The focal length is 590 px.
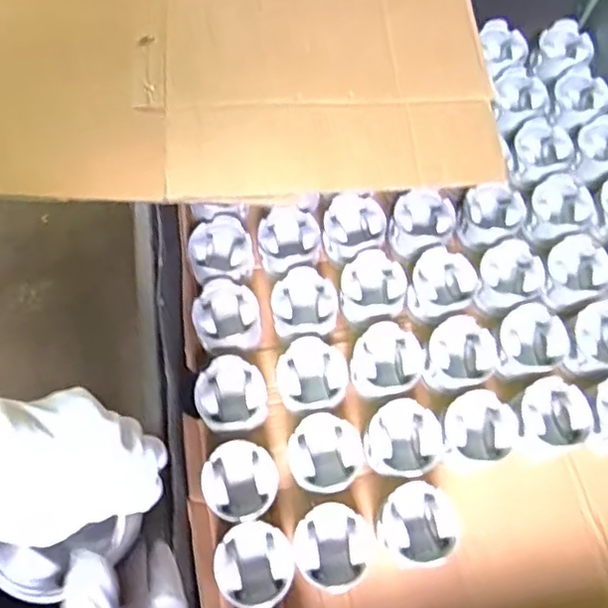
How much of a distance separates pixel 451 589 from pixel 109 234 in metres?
1.071

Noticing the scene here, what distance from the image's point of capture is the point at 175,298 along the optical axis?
0.871m

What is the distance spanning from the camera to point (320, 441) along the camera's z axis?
79.4cm

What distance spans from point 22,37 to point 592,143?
84.3cm

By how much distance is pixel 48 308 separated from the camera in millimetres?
1398

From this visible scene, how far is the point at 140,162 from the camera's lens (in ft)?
2.240

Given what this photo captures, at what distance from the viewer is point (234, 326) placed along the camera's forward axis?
86.0cm

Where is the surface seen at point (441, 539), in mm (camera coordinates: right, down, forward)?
(169, 289, 730)

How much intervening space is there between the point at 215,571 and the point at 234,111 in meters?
0.543

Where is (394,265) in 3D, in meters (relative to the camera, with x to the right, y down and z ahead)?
(0.132, -0.056, 0.864)

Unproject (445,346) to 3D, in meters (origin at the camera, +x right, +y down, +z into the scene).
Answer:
(0.195, 0.058, 0.819)

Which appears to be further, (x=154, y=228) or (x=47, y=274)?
(x=47, y=274)

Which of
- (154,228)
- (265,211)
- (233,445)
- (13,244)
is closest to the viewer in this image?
(154,228)

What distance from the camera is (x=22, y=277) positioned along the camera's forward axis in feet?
4.528

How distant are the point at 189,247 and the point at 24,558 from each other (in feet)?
1.759

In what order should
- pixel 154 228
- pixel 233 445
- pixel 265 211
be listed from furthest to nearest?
1. pixel 265 211
2. pixel 233 445
3. pixel 154 228

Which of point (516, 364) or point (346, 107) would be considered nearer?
point (346, 107)

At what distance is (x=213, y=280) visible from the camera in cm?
83.4

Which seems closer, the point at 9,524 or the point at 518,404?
the point at 9,524

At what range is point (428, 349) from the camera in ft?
2.712

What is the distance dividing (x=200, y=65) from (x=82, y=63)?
5.49 inches

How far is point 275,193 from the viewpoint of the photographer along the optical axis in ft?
2.230

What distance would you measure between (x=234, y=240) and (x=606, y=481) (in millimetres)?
622
